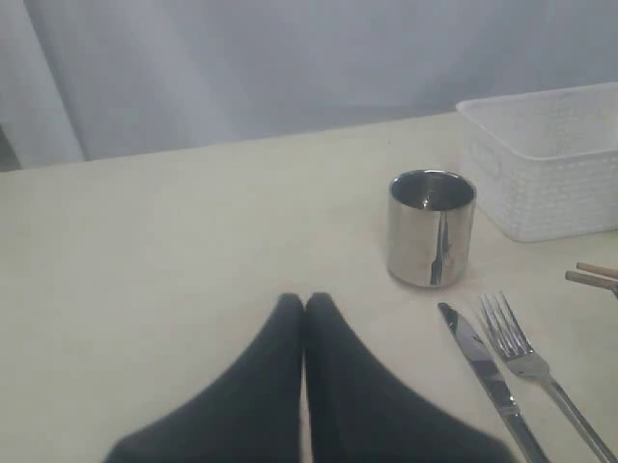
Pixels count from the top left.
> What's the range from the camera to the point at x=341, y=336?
Approximately 3.7 in
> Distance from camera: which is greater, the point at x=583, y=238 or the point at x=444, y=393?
The point at x=583, y=238
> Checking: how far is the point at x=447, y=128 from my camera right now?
Approximately 27.0 in
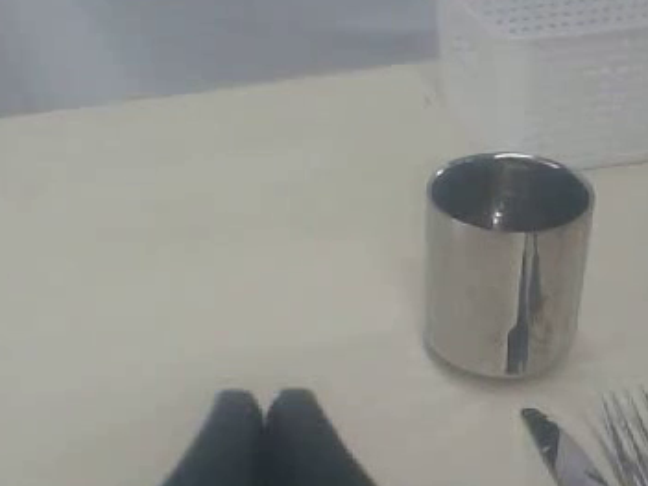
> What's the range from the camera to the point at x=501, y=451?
Approximately 14.6 in
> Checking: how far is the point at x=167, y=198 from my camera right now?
Approximately 22.0 in
